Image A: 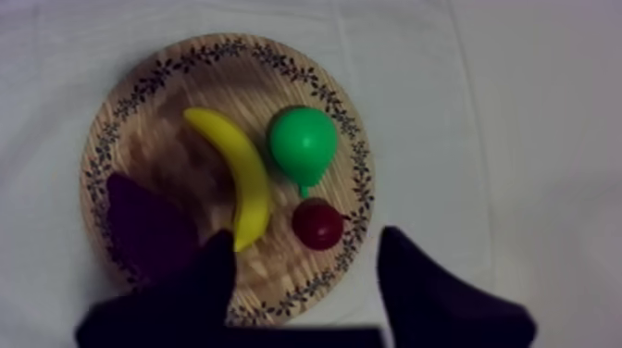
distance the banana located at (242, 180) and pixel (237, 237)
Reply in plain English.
About 5.5 cm apart.

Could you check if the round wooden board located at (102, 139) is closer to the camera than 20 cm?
Nope

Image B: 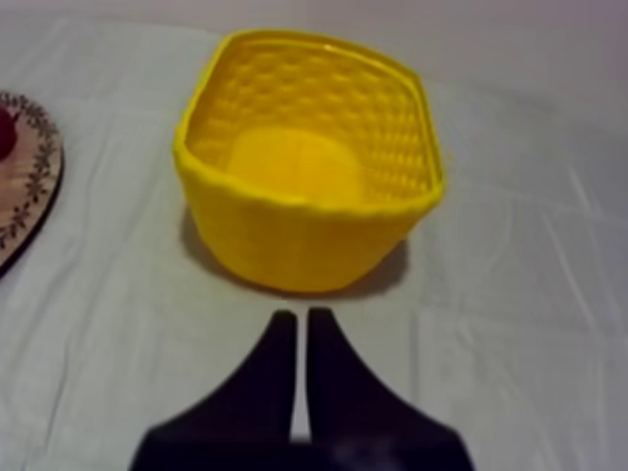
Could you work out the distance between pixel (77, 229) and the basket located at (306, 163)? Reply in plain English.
About 21.4 cm, straight-line.

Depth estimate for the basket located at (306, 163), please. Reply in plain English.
About 45.0 cm from the camera.

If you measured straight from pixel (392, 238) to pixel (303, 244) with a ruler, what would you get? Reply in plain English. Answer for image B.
roughly 5.9 cm

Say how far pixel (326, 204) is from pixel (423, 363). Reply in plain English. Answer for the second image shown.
The distance is about 14.9 cm.

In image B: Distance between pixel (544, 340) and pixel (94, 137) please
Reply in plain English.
My estimate is 45.1 cm.

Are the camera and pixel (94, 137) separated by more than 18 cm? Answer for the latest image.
Yep

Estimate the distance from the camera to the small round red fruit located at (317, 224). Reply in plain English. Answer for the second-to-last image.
It's about 34.3 cm away.

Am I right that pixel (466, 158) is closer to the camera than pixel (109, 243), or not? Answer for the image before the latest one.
Nope

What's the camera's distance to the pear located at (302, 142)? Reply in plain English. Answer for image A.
Looks like 32.4 cm.

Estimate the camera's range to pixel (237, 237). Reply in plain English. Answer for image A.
Pixel (237, 237) sits about 33.0 cm away.

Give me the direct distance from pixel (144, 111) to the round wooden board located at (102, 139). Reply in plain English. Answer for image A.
I'd say 4.9 cm.

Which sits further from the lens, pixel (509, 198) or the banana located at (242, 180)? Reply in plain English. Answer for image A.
Pixel (509, 198), by depth.

